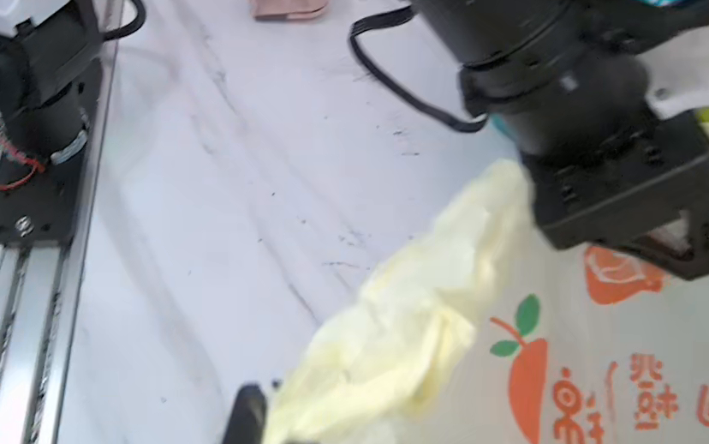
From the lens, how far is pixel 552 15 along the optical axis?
0.206m

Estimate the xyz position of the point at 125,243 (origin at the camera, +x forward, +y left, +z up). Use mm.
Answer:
(441, 182, -14)

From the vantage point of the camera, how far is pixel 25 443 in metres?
0.360

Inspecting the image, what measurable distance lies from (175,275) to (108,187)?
0.327ft

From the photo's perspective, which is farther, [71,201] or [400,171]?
[400,171]

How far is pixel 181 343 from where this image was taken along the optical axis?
1.346 ft

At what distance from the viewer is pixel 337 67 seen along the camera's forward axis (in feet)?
1.960

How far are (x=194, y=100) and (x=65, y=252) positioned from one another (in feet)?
0.601

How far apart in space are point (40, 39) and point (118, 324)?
7.62 inches

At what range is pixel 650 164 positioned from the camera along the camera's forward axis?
0.761 feet

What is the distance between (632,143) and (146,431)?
313 millimetres

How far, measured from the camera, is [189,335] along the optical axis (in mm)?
414

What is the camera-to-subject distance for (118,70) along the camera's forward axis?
541 millimetres

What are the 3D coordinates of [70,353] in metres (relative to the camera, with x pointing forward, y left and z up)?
(0.392, 0.196, -0.082)

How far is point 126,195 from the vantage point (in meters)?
0.464

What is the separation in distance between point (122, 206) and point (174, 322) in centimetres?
10.7

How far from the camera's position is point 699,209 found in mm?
232

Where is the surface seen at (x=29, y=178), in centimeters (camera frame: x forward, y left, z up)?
(44.5, 27.1, 3.2)
